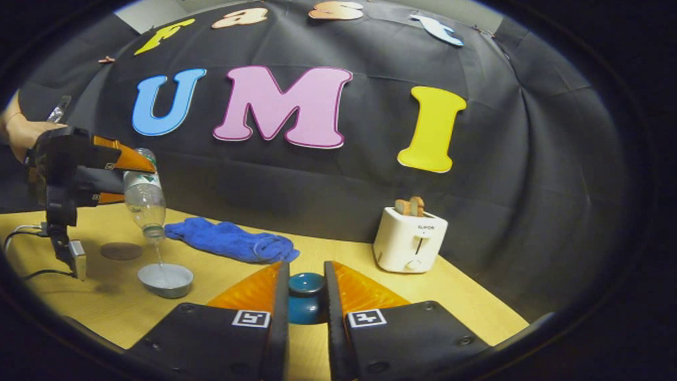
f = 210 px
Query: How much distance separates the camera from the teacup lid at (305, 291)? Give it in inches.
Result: Estimated at 4.1 in.
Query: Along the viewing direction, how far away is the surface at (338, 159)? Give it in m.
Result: Close to 0.552 m.
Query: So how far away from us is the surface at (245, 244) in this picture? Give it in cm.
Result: 40.1 cm, roughly.
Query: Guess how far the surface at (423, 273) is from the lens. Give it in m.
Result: It's roughly 0.429 m from the lens.
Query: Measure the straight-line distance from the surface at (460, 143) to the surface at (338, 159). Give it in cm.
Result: It's about 41.0 cm.
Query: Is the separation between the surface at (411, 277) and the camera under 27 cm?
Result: no
